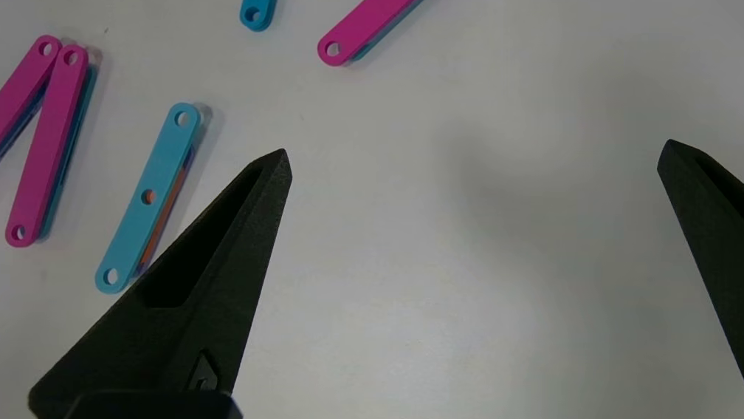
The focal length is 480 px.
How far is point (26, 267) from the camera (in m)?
0.298
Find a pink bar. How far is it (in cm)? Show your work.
Location: (62, 97)
Endpoints: (18, 247), (77, 46)
Size in pixels = √((77 − 18)² + (247 − 46)²) = 209 px
Real size ≈ 12.8 cm
Distance from the camera = focal length × real size ÷ size in pixels = 480 × 12.8 ÷ 209 = 29.4 cm
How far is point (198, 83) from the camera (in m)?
0.299
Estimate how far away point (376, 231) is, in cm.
27.1
